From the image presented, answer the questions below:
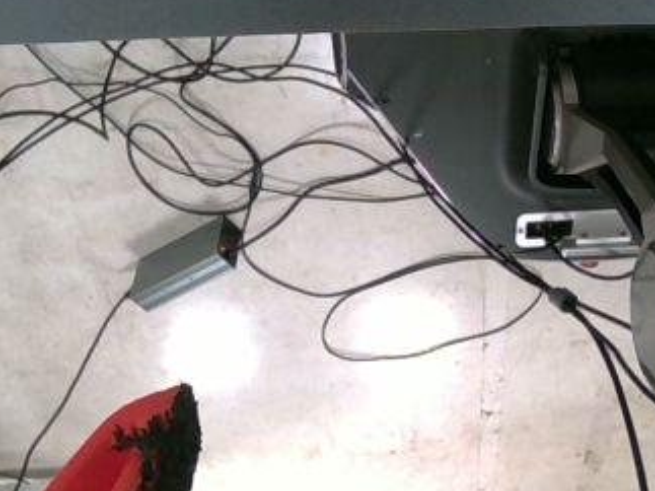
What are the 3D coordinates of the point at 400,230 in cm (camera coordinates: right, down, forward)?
(13.6, -2.8, 144.7)

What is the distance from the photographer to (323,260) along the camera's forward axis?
1.504 metres

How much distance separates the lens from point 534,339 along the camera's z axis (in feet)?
5.374

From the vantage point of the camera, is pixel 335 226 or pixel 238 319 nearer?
pixel 335 226

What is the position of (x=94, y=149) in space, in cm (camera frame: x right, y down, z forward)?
(-38.3, -16.0, 134.5)

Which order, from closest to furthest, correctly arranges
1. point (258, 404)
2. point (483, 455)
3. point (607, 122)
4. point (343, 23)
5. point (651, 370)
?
1. point (343, 23)
2. point (651, 370)
3. point (607, 122)
4. point (258, 404)
5. point (483, 455)

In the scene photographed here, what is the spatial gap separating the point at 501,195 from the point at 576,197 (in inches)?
3.68

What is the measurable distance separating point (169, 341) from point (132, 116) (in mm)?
555

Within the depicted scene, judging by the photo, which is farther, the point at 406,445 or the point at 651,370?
the point at 406,445

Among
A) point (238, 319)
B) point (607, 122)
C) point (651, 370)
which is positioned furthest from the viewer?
point (238, 319)

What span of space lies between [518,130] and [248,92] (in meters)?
0.508

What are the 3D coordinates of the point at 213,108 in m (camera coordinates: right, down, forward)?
(-0.179, -0.219, 1.282)

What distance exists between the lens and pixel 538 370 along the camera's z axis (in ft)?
5.609

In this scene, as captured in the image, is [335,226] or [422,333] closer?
[335,226]

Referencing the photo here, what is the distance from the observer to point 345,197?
139.7cm

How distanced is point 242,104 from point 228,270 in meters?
0.311

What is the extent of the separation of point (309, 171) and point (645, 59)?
66.8cm

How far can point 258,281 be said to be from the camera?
5.081 feet

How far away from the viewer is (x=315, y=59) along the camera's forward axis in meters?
1.210

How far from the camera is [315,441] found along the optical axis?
75.52 inches

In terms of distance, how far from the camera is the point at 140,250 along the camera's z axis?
59.15 inches

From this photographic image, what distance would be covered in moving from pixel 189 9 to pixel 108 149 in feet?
3.954

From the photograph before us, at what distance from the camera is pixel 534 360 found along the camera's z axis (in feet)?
5.536
